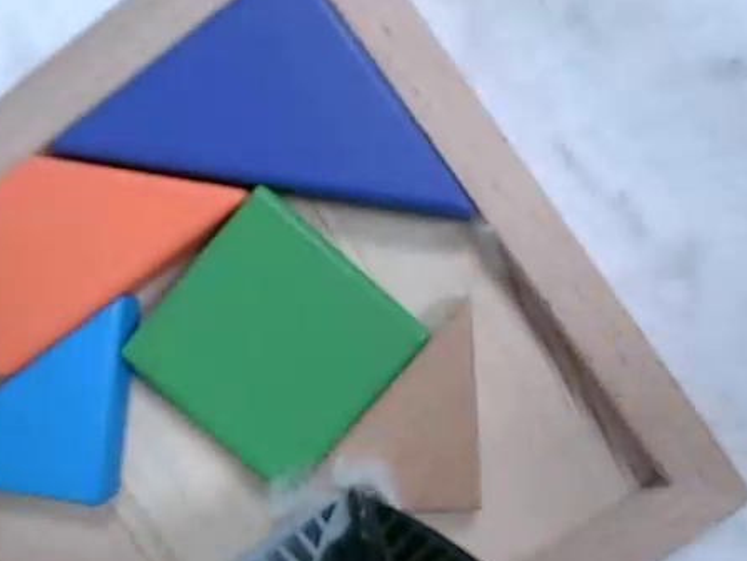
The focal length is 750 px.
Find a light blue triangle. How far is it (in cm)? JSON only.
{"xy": [44, 424], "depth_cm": 11.9}
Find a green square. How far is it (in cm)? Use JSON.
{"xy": [270, 353], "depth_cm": 11.7}
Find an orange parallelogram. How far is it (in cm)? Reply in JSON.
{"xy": [27, 259], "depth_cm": 11.7}
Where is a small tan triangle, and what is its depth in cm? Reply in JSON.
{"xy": [427, 424], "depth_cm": 12.3}
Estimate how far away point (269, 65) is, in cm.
11.4
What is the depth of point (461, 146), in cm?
11.5
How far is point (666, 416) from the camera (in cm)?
11.9
